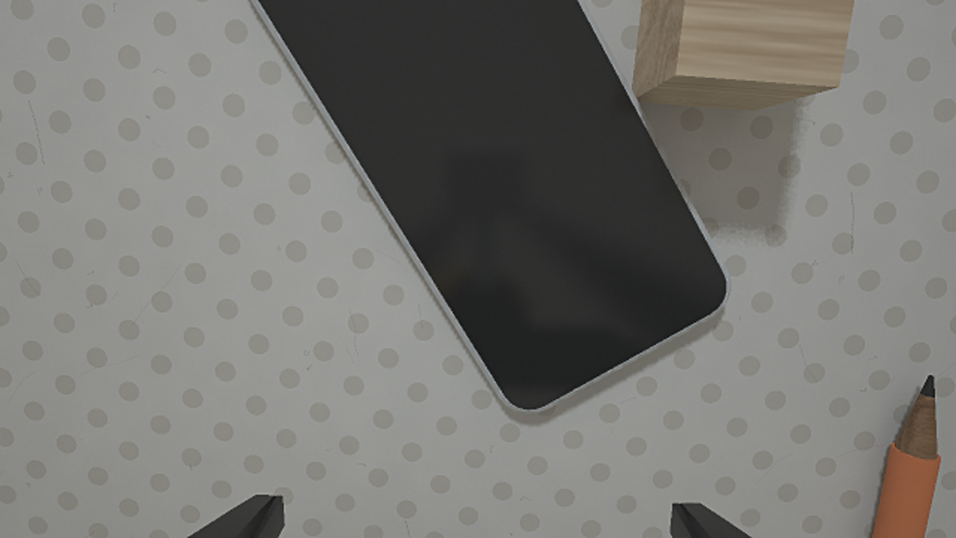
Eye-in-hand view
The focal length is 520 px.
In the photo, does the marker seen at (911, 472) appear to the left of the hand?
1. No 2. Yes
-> 1. No
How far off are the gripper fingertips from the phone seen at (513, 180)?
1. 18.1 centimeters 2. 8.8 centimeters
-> 2. 8.8 centimeters
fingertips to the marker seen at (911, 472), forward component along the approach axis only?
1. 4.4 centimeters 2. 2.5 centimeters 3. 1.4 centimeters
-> 2. 2.5 centimeters
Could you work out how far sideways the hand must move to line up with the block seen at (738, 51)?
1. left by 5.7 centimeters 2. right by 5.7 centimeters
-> 2. right by 5.7 centimeters
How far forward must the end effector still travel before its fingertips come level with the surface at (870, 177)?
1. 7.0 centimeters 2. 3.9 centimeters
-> 2. 3.9 centimeters
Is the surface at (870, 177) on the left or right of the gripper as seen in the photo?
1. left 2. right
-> 2. right
